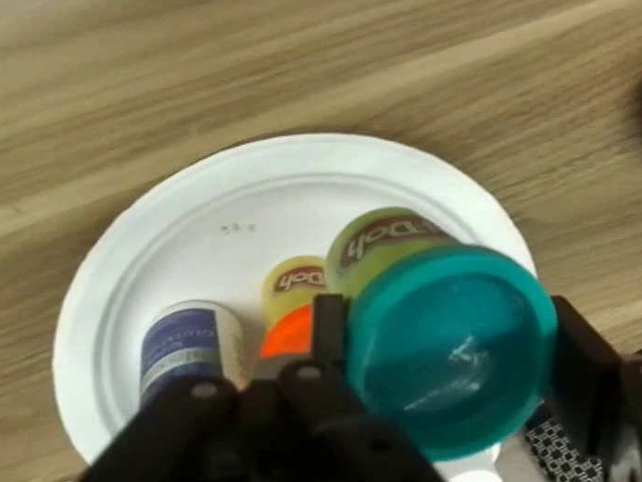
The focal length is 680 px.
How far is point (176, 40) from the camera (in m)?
0.248
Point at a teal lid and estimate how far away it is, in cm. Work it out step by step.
Pixel: (452, 360)
Edges: (374, 279), (533, 409)
Size in pixels = sqrt((533 - 374)^2 + (409 - 279)^2) = 205 px
Actual size ≈ 4.8 cm
Depth = focal length * actual size / size in pixels = 680 * 4.8 / 205 = 15.9 cm
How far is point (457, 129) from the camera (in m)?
0.286
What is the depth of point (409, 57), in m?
0.268
